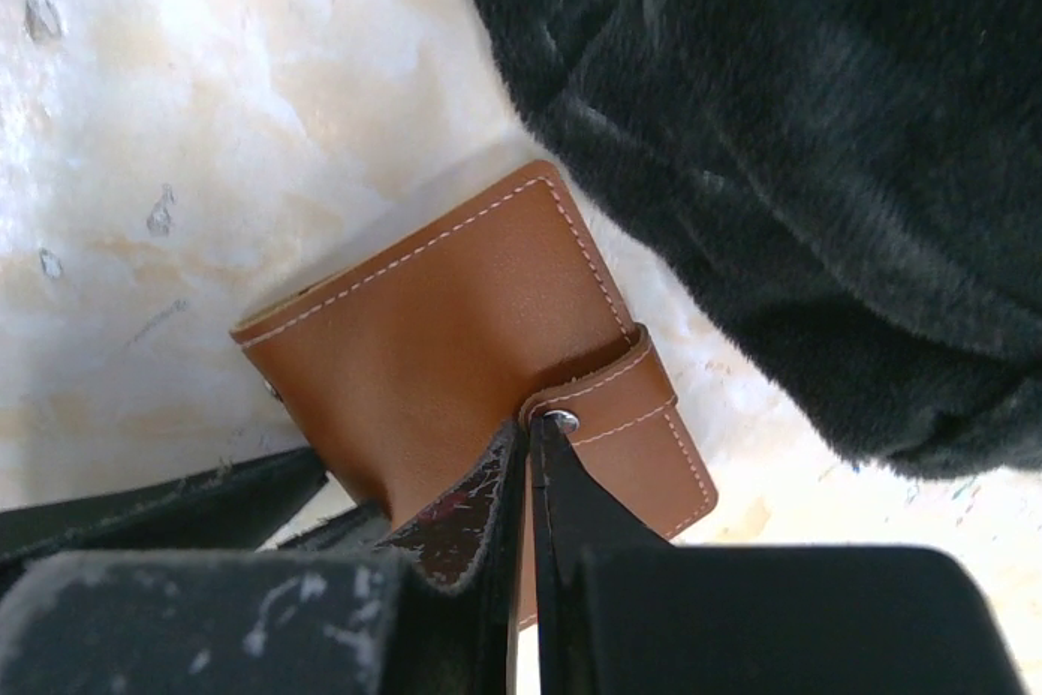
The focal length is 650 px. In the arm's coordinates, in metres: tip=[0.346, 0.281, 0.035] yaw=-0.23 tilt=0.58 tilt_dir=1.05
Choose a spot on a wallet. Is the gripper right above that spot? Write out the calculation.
Wallet: pixel (470, 334)
Spot straight below the gripper: (518, 397)
Error right in the picture ≈ -0.013 m
Error up in the picture ≈ 0.023 m
Picture right, in the arm's axes = (cos(yaw), sin(yaw)) = (cos(-0.23), sin(-0.23)) = (0.974, -0.228)
Picture up, in the arm's axes = (-sin(yaw), cos(yaw)) = (0.228, 0.974)
Move = error right · picture right + error up · picture up = -0.013 · (0.974, -0.228) + 0.023 · (0.228, 0.974) = (-0.007, 0.025) m
Goal = tip + move = (0.346, 0.281) + (-0.007, 0.025) = (0.339, 0.306) m
Length of the move = √((-0.007)² + 0.025²) = 0.026 m
Lined up (within 0.02 m)? 0.026 ≥ 0.02, so no
